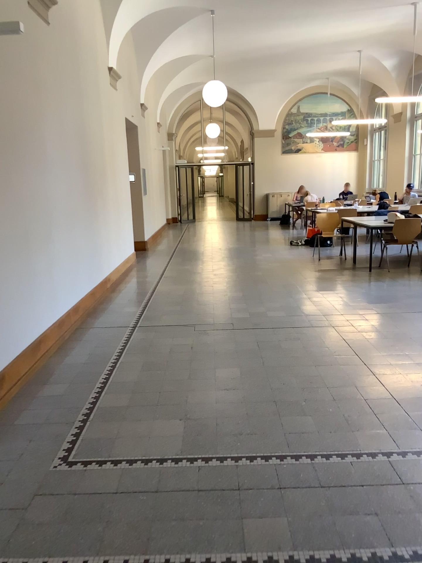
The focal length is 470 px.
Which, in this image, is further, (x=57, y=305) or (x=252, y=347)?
(x=57, y=305)

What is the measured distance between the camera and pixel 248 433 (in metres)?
2.76

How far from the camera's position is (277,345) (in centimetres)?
420

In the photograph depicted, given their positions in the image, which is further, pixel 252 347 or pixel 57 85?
pixel 57 85

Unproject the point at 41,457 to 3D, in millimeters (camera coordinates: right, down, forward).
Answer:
(-934, 1010, 2582)

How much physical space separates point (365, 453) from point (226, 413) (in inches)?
34.6

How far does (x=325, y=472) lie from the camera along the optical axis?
2.36 meters

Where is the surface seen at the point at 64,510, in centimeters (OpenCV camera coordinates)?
(-68, 109, 215)

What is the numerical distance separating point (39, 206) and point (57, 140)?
969 mm

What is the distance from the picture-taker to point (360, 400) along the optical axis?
3.13m

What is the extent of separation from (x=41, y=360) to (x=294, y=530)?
2642 millimetres

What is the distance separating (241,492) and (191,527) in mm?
320

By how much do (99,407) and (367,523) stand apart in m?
1.84

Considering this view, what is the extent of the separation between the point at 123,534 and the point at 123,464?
1.70 feet

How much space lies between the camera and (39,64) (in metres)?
4.19

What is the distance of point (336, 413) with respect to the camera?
2.96m

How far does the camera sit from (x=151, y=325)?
16.1 ft

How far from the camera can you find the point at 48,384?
3506mm

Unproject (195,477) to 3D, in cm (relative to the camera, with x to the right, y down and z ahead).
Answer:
(-7, 102, 236)

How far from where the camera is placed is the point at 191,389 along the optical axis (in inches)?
133
